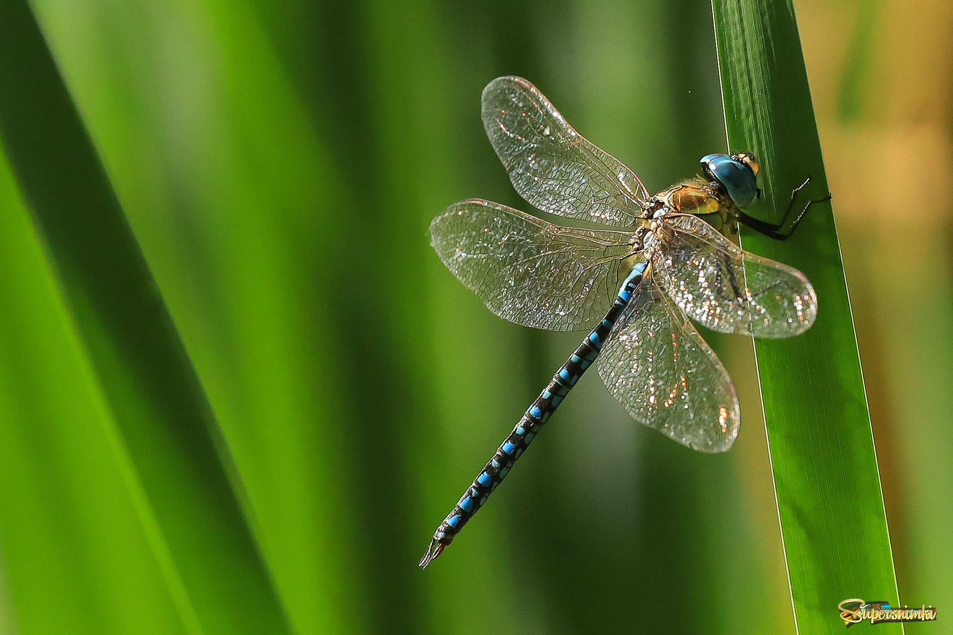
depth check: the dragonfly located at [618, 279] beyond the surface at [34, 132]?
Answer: yes
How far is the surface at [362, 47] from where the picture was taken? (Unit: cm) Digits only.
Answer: 7.4
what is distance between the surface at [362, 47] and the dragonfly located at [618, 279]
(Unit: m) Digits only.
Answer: 0.043
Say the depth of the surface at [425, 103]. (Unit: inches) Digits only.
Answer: 3.0
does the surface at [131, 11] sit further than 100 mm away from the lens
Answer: no
